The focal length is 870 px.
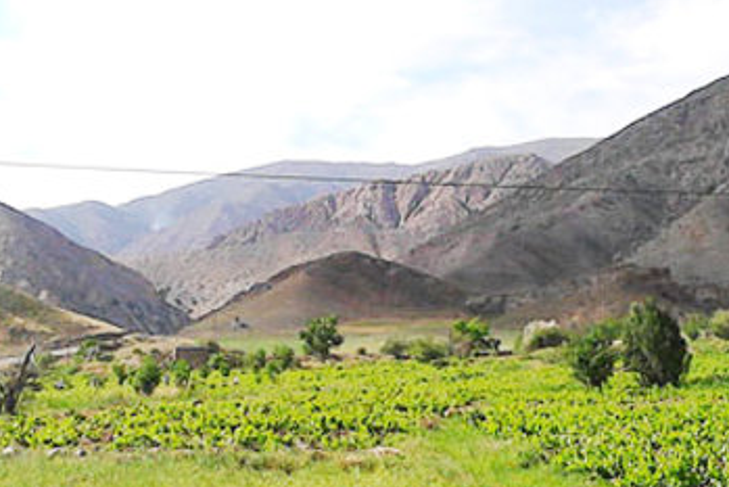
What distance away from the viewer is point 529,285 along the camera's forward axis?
74433 millimetres

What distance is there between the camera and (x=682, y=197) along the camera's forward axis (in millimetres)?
77140

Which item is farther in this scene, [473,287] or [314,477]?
[473,287]

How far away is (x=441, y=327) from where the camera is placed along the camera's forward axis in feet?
208

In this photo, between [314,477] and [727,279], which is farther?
[727,279]

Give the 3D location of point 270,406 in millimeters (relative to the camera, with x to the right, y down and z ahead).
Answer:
(-2219, 3895, 20938)

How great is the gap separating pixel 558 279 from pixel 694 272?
12670mm

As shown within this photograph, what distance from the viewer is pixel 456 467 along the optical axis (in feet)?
38.5

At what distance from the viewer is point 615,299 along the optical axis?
54953 mm

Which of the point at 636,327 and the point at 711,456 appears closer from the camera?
the point at 711,456

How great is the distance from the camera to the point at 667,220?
7609 centimetres

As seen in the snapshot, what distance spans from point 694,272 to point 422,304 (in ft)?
73.3

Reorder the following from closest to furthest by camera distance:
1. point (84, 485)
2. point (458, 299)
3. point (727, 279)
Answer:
point (84, 485) → point (727, 279) → point (458, 299)

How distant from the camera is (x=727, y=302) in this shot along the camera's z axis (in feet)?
195

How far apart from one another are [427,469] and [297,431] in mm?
5366

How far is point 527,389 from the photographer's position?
921 inches

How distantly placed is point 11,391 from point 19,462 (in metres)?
11.0

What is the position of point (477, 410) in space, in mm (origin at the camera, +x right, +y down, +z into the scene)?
(2486, 3680, 18935)

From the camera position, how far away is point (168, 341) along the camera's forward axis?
59.3 m

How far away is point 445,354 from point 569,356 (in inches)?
677

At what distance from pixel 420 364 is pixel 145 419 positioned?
729 inches

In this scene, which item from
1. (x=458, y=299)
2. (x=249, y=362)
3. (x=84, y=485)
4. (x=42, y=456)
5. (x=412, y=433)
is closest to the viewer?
(x=84, y=485)

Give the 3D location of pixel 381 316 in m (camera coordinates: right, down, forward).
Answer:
(1.44, 6.07, 72.05)
